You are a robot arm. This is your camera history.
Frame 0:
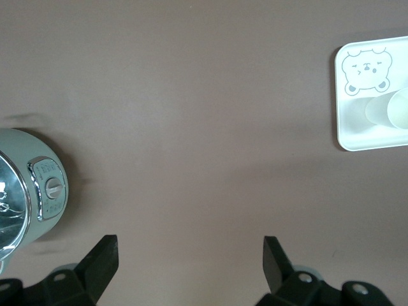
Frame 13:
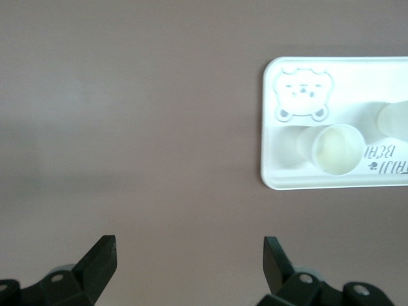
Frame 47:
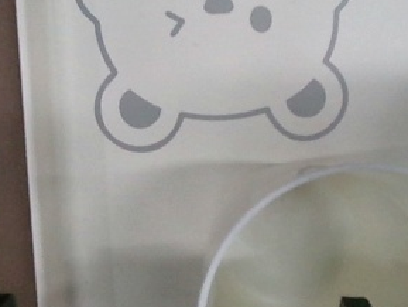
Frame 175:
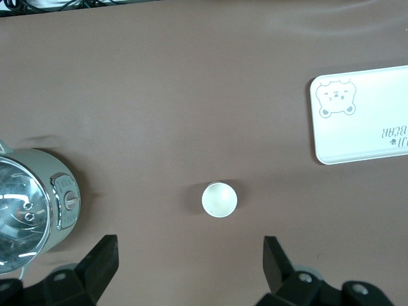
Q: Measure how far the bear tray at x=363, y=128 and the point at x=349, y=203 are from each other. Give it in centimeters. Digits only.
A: 19.7
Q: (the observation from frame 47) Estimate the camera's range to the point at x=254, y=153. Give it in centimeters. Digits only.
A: 20.5
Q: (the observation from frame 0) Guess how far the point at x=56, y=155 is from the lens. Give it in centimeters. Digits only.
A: 52.1
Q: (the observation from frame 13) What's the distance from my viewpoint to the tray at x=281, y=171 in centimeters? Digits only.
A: 43.9
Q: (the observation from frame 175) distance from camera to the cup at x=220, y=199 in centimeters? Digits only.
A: 58.6
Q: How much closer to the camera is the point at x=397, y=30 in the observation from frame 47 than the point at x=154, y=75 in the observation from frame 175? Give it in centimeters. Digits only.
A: 39.7
